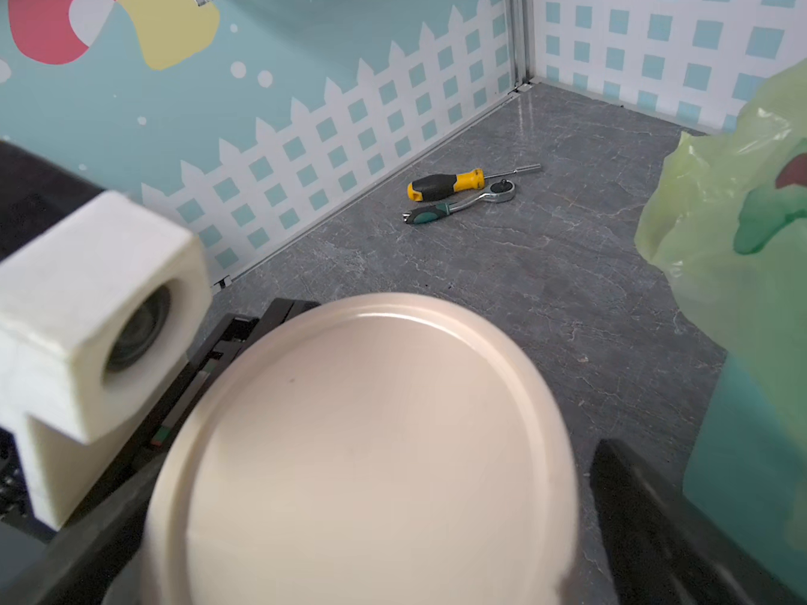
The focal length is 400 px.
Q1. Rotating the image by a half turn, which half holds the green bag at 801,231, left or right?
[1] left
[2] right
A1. [1] left

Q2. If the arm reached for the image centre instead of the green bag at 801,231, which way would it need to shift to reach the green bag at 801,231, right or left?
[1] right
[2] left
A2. [1] right

